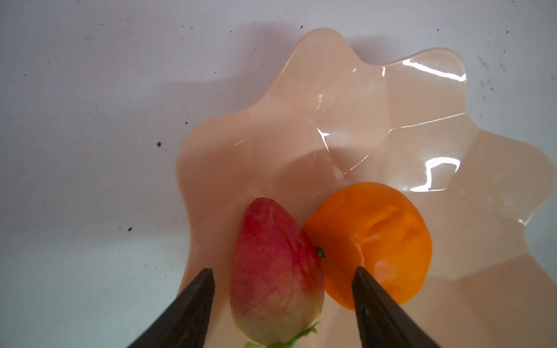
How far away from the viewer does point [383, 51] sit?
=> about 20.7 cm
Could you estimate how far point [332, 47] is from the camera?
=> about 12.1 cm
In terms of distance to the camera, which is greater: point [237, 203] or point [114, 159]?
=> point [114, 159]
